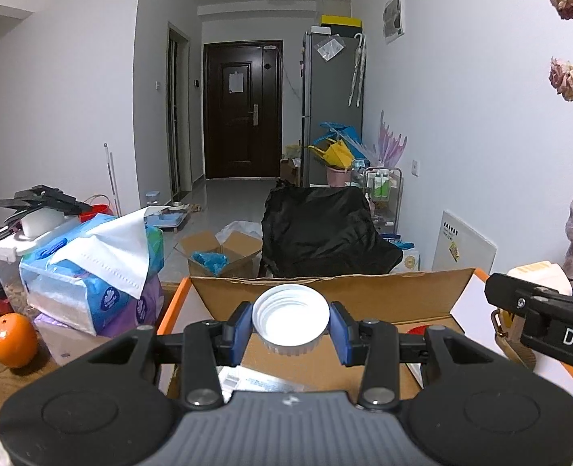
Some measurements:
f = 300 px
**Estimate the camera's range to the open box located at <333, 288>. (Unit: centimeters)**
29.9

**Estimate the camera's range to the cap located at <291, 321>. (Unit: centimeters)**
13.6

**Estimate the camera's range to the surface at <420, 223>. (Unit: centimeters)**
152.4

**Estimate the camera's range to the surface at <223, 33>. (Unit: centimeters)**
363.8

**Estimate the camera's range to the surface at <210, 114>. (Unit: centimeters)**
411.9

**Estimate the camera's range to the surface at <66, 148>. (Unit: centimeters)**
208.7

